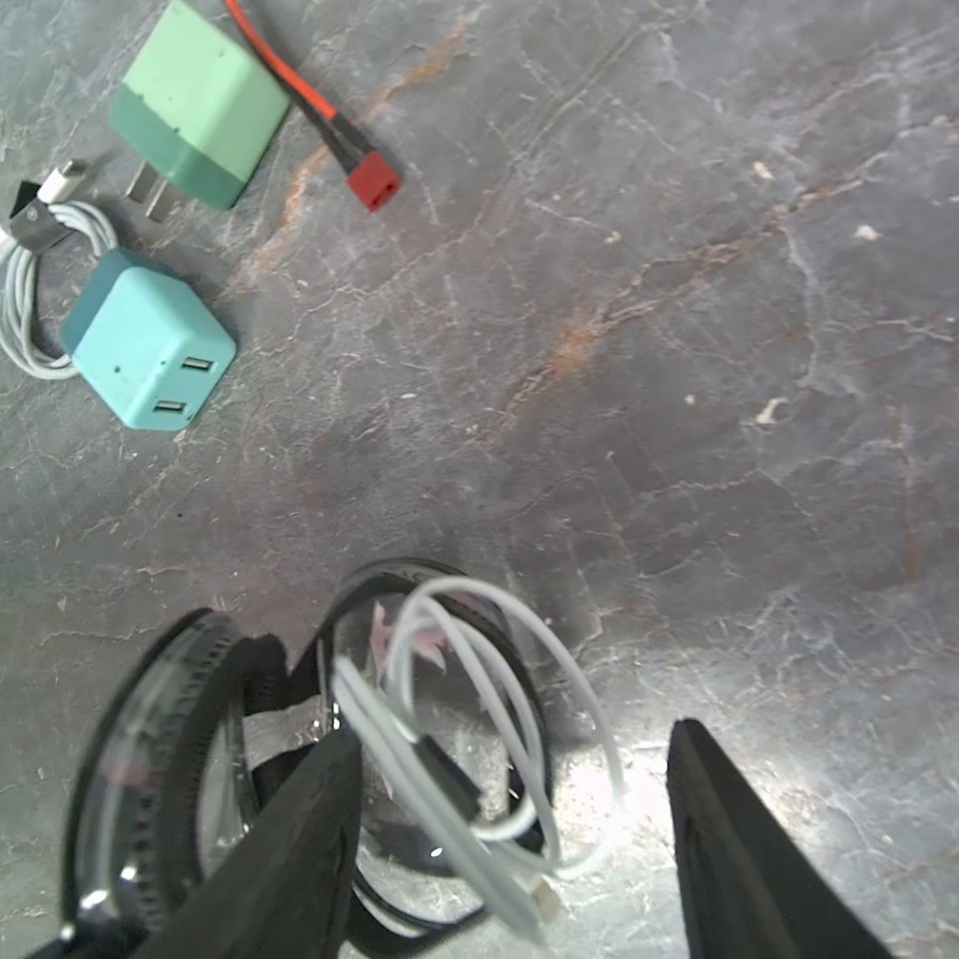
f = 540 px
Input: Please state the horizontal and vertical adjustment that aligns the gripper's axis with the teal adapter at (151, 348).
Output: left 0.117 meters, up 0.041 meters
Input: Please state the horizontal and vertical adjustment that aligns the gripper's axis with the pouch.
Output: left 0.064 meters, up 0.003 meters
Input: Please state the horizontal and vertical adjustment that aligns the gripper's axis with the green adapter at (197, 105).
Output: left 0.100 meters, up 0.107 meters
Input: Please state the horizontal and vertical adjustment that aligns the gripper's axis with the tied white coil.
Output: left 0.208 meters, up 0.042 meters
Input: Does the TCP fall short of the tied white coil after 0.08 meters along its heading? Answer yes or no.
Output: yes
